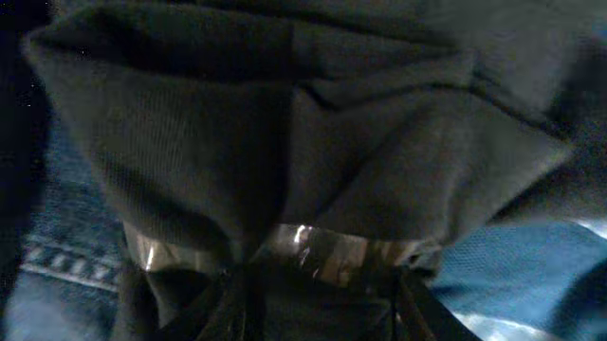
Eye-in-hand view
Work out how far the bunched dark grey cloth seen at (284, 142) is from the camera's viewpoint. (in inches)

About 3.4 inches.

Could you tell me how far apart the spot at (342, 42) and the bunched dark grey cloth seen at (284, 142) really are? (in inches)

Close to 1.3 inches.

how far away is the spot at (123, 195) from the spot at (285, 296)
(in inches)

It comes to 2.1 inches.

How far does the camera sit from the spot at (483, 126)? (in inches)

3.4 inches from the camera.

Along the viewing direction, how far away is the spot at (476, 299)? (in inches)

The depth is 4.2 inches.

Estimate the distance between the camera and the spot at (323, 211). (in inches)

3.5 inches from the camera.

